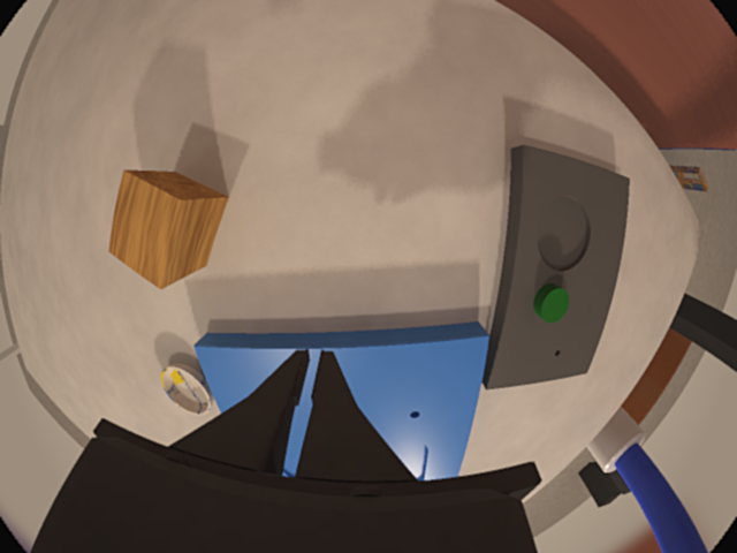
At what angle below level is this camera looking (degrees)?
73°
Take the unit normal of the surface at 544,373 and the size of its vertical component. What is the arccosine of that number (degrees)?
0°
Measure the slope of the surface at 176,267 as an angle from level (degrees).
90°
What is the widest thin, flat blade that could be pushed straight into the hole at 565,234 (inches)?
2 in
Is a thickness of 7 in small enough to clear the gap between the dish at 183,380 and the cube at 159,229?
no
